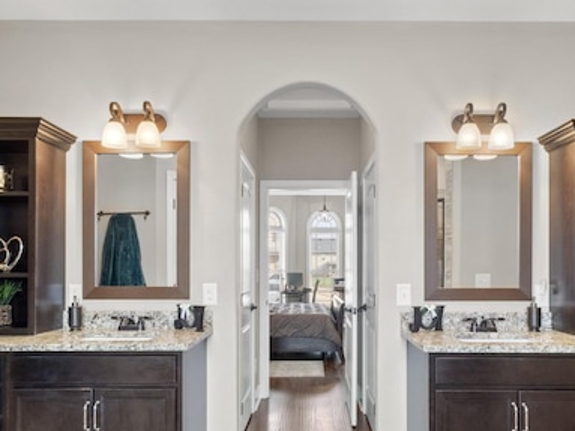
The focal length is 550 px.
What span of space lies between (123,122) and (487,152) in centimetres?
215

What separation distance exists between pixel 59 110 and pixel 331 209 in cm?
871

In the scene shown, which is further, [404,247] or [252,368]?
[252,368]

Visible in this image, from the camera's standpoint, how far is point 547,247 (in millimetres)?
3219

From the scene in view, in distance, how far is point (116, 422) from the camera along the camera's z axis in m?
2.65

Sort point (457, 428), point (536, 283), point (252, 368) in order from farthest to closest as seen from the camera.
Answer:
point (252, 368) > point (536, 283) > point (457, 428)

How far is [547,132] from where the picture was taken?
10.6ft

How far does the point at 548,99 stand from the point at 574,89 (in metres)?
0.17

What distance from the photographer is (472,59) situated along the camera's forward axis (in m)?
3.36

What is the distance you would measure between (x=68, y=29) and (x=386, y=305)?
253cm

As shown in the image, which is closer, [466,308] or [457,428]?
[457,428]

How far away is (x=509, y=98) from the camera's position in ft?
10.9

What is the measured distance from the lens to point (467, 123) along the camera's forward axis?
314 centimetres

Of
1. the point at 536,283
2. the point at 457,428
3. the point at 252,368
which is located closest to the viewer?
the point at 457,428

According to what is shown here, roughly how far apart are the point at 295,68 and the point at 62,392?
2.20 metres

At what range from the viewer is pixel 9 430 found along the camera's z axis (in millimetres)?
2669

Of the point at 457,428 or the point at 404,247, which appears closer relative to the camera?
the point at 457,428

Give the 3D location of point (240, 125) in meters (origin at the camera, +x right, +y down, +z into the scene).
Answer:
(-0.28, -0.54, 3.44)

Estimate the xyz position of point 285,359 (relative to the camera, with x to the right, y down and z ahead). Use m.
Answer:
(-0.01, 1.80, 6.82)

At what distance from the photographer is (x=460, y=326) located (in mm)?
3183

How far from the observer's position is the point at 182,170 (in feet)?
11.1

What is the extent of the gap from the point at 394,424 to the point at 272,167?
8.81 feet

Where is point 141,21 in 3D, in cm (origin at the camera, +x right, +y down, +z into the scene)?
(-86, -115, 347)
